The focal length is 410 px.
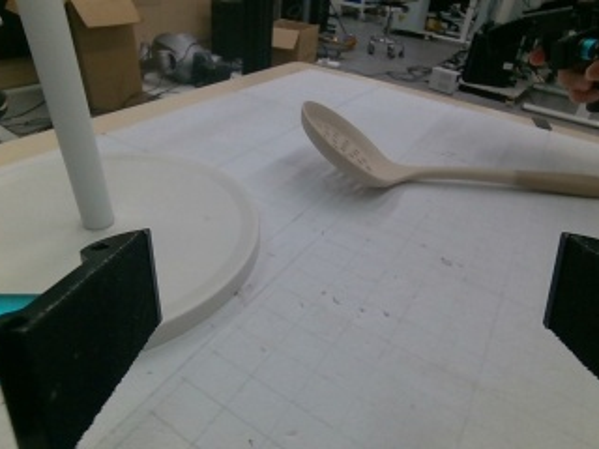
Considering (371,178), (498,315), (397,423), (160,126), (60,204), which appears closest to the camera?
(397,423)

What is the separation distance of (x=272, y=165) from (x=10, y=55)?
2.29 meters

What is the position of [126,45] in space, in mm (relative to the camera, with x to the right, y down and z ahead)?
(-888, -920, 2090)

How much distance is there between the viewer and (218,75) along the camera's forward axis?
8.204 ft

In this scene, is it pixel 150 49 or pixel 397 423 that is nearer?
pixel 397 423

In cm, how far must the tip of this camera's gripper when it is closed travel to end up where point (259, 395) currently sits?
10.5

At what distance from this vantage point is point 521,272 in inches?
11.03

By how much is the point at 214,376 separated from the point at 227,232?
0.10 m

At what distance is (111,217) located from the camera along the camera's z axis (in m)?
0.26

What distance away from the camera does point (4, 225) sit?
9.84 inches

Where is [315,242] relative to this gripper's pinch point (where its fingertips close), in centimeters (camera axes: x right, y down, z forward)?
(-0.2, 0.6, 17.5)

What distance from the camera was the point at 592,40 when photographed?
0.34 meters

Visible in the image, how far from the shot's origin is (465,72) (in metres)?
3.34

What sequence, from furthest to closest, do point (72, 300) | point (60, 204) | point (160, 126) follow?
point (160, 126) → point (60, 204) → point (72, 300)

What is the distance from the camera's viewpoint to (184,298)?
21.1 centimetres

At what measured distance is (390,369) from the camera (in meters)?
0.20

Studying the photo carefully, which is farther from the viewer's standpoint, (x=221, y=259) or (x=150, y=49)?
(x=150, y=49)

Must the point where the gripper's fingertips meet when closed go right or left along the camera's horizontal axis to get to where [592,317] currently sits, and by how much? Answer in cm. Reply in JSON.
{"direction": "right", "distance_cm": 4.5}

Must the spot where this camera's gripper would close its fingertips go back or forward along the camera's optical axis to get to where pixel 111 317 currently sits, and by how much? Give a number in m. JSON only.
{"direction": "back", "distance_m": 0.035}

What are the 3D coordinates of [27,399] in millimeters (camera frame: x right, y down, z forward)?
(-38, 25, 58)

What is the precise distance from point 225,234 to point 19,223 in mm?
126

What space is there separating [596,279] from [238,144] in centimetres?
37.0

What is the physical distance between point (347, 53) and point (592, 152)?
3761 millimetres

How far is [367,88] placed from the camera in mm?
640

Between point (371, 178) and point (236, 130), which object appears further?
point (236, 130)

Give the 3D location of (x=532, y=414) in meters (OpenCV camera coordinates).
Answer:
(0.110, 0.090, 0.187)

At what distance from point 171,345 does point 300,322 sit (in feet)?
0.22
